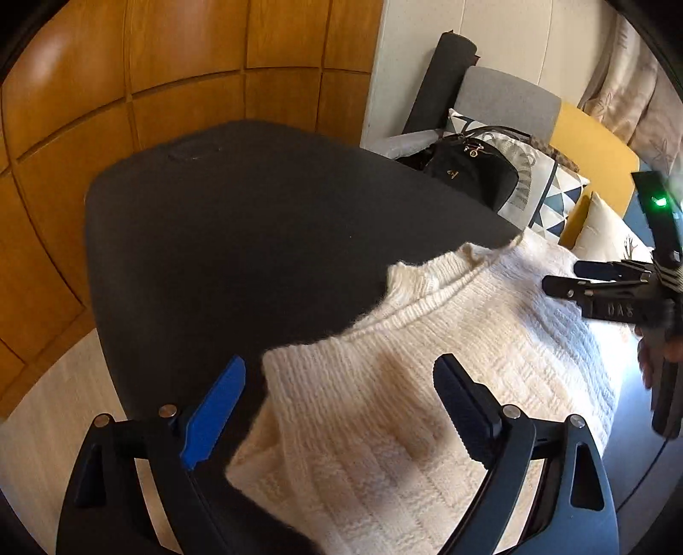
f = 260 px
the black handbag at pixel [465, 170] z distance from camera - 24.6 inches
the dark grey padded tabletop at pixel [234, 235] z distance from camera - 11.5 inches
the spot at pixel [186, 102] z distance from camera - 20.7 inches
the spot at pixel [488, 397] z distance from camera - 3.0 inches
